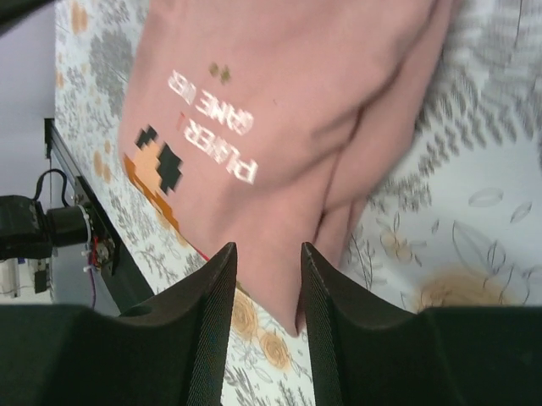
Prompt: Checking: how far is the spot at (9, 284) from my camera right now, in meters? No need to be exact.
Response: 1.28 meters

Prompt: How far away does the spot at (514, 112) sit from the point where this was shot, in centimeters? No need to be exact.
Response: 13 centimeters

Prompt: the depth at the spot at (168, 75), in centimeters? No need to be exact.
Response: 25 centimeters

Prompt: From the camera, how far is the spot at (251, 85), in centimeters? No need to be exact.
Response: 20 centimeters

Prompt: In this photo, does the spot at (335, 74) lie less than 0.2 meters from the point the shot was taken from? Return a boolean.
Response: true

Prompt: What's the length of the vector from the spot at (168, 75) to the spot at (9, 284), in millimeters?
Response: 1453 millimeters

